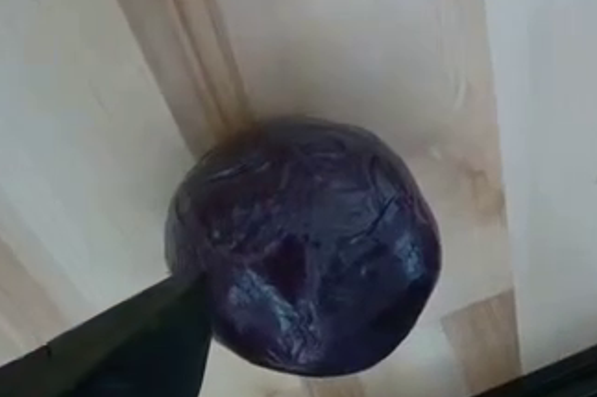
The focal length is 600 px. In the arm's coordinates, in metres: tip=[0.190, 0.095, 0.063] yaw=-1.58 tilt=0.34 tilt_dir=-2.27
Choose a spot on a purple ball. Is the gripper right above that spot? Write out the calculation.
Purple ball: at (304, 242)
Spot straight below the gripper: (377, 217)
Error right in the picture ≈ -0.017 m
Error up in the picture ≈ -0.003 m
Picture right, in the arm's axes = (cos(yaw), sin(yaw)) = (cos(-1.58), sin(-1.58)) = (-0.009, -1.000)
Picture up, in the arm's axes = (-sin(yaw), cos(yaw)) = (1.000, -0.009)
Move = error right × picture right + error up × picture up = -0.017 × (-0.009, -1.000) + (-0.003) × (1.000, -0.009) = (-0.003, 0.017) m
Goal = tip + move = (0.190, 0.095) + (-0.003, 0.017) = (0.187, 0.112) m
Distance to move = √((-0.003)² + 0.017²) = 0.017 m
Lined up (within 0.02 m)? 0.017 < 0.02, so yes
